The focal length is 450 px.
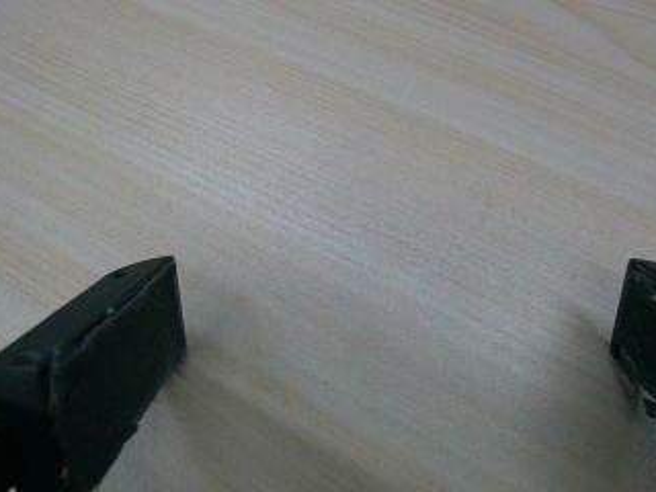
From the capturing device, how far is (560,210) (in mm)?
109

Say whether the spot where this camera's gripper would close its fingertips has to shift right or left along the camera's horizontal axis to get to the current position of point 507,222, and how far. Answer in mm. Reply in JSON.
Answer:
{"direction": "right", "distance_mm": 28}

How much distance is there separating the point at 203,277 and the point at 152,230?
2.0 centimetres

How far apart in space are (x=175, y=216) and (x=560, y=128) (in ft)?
0.353

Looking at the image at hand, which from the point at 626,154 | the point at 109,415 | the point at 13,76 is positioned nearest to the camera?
the point at 109,415

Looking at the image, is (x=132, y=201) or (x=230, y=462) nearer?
(x=230, y=462)

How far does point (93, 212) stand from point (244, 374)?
5.9 cm

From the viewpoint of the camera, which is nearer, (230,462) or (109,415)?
(109,415)

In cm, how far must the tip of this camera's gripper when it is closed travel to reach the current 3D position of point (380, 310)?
1.4

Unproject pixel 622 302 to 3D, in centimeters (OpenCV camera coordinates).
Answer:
(5.5, 1.1, 7.9)

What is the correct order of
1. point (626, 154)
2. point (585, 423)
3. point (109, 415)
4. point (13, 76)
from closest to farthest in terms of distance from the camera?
point (109, 415) → point (585, 423) → point (626, 154) → point (13, 76)

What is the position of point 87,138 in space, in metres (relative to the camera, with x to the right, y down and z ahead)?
(-0.067, -0.030, 0.129)

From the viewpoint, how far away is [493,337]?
96 mm

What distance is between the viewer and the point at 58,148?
0.128 meters

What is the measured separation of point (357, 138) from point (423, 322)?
0.180 ft

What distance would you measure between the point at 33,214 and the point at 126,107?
39mm

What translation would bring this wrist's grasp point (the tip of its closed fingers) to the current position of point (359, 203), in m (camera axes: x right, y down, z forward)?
(-0.008, -0.017, 0.002)

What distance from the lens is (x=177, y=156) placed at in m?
0.124

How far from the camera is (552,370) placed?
0.092 m

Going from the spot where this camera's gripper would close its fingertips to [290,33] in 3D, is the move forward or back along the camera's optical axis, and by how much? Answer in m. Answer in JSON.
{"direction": "forward", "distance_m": 0.033}

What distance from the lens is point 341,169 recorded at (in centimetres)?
11.9

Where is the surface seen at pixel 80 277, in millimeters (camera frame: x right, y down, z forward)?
(-58, 8, 109)

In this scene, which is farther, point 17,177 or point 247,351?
point 17,177

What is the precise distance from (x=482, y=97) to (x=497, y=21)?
0.035 metres

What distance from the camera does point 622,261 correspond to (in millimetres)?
102

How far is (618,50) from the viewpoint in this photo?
0.134m

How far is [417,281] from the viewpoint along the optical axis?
0.338ft
